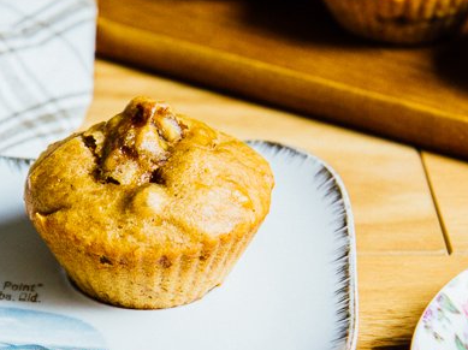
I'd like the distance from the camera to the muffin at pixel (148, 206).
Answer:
45.0 cm
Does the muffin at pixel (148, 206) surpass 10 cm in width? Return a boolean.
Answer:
false
